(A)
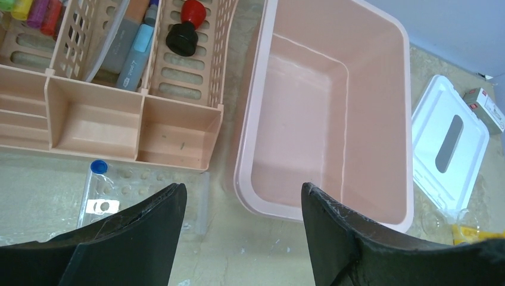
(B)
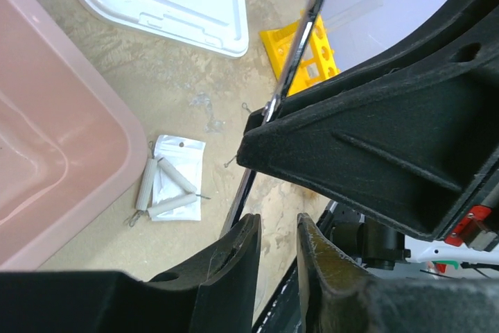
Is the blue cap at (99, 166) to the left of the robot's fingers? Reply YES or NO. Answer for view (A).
YES
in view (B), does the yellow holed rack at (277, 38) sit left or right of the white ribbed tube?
right
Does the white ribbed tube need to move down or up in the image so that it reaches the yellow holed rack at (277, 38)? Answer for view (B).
up
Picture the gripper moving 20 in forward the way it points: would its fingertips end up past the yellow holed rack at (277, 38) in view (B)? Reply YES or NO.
YES
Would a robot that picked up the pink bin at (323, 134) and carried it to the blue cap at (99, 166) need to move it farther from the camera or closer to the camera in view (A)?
closer
